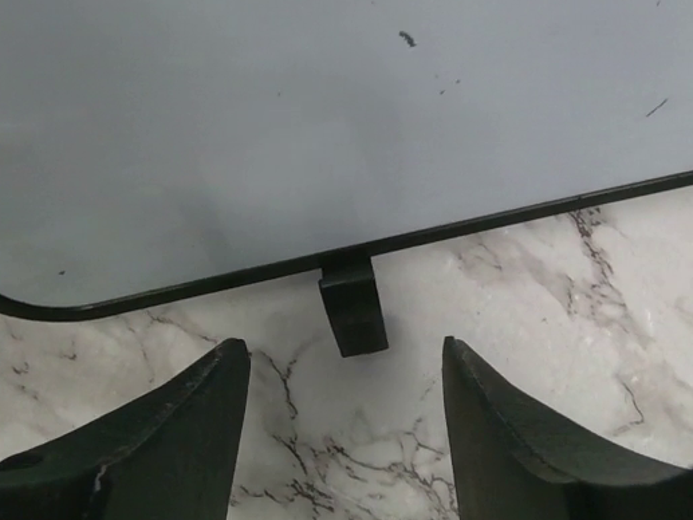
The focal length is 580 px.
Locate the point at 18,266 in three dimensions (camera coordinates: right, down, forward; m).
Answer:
(-0.068, 0.001, 0.123)

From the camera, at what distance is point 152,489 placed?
8.0 cm

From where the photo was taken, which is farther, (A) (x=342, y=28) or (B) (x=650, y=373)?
(B) (x=650, y=373)

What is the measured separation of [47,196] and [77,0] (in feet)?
0.134

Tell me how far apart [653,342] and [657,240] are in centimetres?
3.1

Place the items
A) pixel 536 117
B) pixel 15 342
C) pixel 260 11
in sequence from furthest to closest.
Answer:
pixel 15 342
pixel 536 117
pixel 260 11

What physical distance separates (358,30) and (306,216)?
47 millimetres

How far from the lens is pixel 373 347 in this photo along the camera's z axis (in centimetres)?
15.1

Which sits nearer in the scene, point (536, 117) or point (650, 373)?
point (536, 117)

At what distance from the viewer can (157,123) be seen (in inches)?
3.94

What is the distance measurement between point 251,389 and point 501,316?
0.077 meters

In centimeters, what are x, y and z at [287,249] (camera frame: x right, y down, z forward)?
(-1.4, -0.2, 13.9)

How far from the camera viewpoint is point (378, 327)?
0.475 ft

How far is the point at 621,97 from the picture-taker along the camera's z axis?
0.117m

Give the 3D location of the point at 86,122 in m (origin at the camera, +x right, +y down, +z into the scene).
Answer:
(-0.042, -0.022, 0.097)

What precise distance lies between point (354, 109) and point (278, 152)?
0.66 inches

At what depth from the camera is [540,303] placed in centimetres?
17.2

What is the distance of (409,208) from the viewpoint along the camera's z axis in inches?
5.28

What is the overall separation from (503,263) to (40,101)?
0.125 m

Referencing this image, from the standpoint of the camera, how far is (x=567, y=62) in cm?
10.6

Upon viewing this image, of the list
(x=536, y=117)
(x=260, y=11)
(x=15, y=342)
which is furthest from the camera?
(x=15, y=342)

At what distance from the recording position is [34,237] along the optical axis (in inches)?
4.62

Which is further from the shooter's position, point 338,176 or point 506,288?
point 506,288
